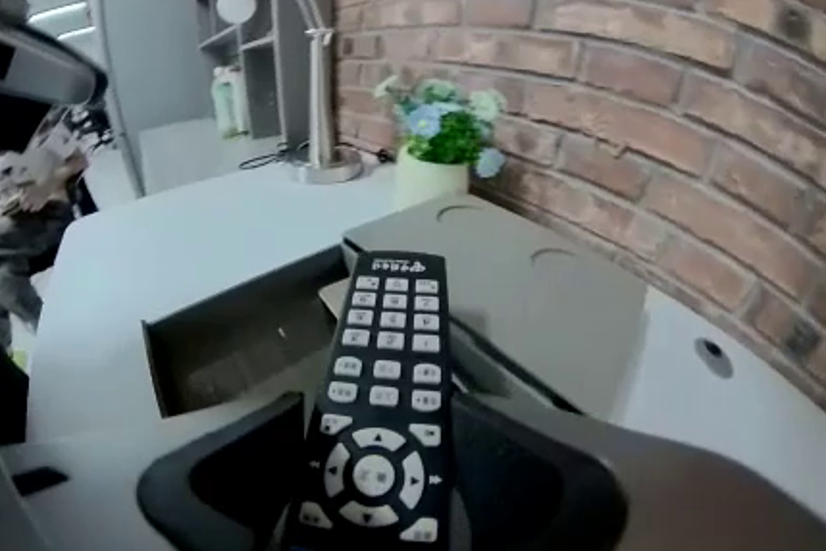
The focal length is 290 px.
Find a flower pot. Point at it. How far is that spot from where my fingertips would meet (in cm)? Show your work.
Where the fingertips would meet: pixel (356, 394), depth ≈ 10.7 cm
Flower pot: pixel (420, 182), depth ≈ 37.6 cm
Ahead = object depth − fingertip depth = 37.6 − 10.7 = 26.9 cm
Right of the fingertips ≈ 6.8 cm
Down from the fingertips ≈ -15.2 cm
Total distance = √(ahead² + right² + down²) = √(26.9² + 6.8² + (-15.2)²) = 31.6 cm
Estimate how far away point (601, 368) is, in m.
0.152
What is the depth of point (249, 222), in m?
0.375
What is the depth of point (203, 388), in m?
0.179
